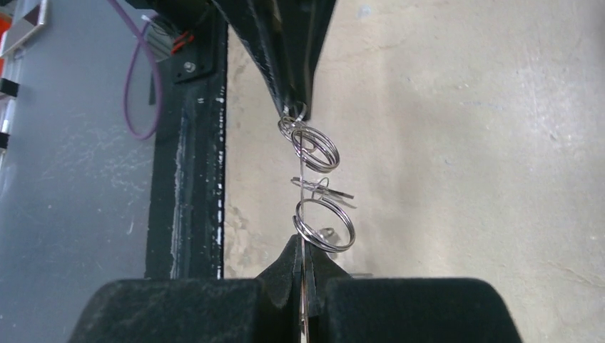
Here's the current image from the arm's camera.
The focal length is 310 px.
Query: Depth check: which is nearer the camera, the spot at [411, 114] or the spot at [56, 307]?
Result: The spot at [411, 114]
Query: what's the real distance the spot at [438, 224] to the spot at [56, 307]
Result: Roughly 20.3 inches
Query: Distance of the spot at [438, 224] from the lens?
Result: Roughly 10.2 inches
Query: Which one is farther, camera-wise: the spot at [473, 193] or the spot at [336, 174]?
Result: The spot at [336, 174]
Query: Compared with the spot at [441, 56], is the spot at [217, 202] closer to the camera? Reply YES or NO.
Result: NO
